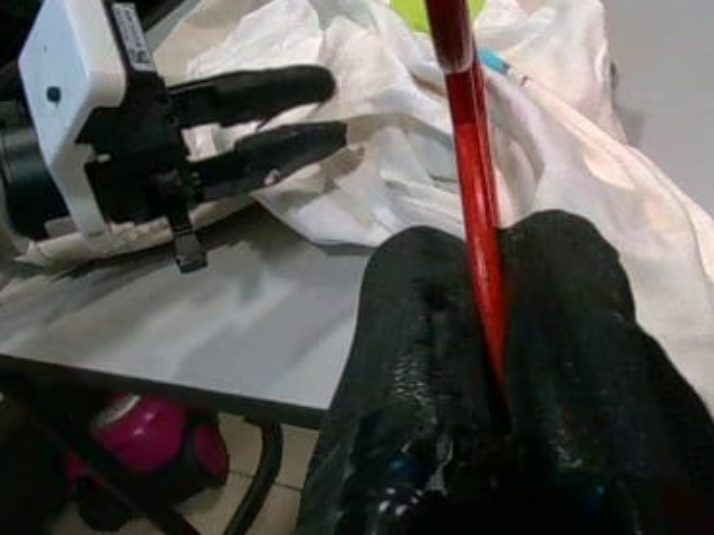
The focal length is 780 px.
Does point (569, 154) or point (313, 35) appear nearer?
point (569, 154)

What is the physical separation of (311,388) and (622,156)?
14.8 cm

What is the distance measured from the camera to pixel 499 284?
7.9 centimetres

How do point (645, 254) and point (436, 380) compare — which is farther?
point (645, 254)

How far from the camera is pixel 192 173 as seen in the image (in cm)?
32.0

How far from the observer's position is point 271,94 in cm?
33.2

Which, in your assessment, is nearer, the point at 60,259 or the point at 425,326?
the point at 425,326

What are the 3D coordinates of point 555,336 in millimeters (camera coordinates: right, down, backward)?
(17, 6, -67)

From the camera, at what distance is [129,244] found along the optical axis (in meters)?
0.449

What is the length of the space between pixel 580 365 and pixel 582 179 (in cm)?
19.1

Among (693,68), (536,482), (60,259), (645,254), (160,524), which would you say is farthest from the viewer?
(160,524)

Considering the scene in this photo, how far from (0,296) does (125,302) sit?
0.131 metres

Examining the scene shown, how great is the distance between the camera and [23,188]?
30.7cm

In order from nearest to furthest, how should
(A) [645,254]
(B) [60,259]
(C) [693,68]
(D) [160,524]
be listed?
(A) [645,254] < (C) [693,68] < (B) [60,259] < (D) [160,524]

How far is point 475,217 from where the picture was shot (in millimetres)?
83

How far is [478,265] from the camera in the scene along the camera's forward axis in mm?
79

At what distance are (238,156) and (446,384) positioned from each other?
277 mm

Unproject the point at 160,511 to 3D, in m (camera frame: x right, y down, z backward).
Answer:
(-0.234, 0.292, -0.997)

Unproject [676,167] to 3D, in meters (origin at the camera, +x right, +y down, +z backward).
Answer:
(0.127, -0.039, -0.295)

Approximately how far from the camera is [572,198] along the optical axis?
238mm

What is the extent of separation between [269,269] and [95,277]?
0.137 metres

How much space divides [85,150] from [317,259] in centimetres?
13.3

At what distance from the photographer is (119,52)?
26.4cm
